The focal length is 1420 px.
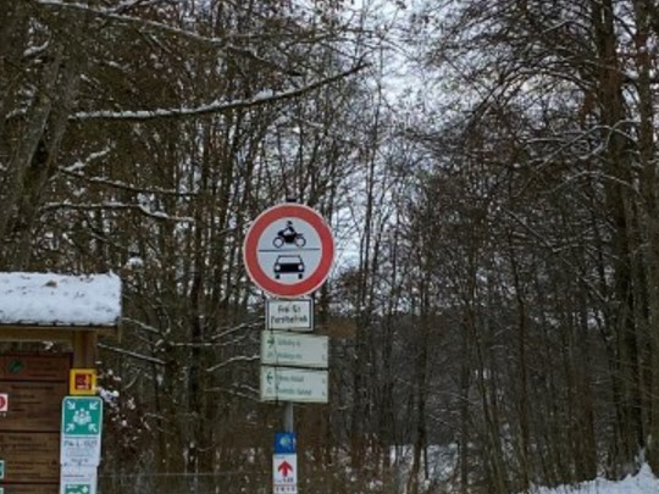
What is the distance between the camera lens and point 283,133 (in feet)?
91.2

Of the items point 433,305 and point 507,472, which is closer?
point 507,472

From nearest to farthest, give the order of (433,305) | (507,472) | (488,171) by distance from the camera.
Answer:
1. (488,171)
2. (507,472)
3. (433,305)

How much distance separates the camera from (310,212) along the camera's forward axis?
8529 mm

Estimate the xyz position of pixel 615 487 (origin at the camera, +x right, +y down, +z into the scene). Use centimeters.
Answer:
(555, 465, 2711)

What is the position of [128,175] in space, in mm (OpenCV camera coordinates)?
(-2483, -891, 17907)

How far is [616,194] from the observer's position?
95.7 feet

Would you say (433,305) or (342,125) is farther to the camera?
(433,305)

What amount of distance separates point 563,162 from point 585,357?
30.0 ft

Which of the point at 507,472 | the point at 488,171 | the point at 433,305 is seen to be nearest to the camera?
the point at 488,171

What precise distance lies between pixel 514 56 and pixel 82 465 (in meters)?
19.3

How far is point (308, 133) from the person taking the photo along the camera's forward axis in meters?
27.8

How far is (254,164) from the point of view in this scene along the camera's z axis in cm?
2715

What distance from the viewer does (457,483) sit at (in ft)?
75.9

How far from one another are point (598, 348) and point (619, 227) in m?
6.59

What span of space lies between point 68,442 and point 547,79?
1997 centimetres

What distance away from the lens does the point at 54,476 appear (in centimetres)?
824

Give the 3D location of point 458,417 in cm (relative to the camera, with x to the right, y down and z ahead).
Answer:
(431, 569, 4700)

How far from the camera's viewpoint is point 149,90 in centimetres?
1466

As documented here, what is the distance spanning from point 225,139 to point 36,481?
1765 centimetres

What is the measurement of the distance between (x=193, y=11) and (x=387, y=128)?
17563mm

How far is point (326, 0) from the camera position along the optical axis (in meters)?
12.5

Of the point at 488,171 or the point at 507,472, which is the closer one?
the point at 488,171
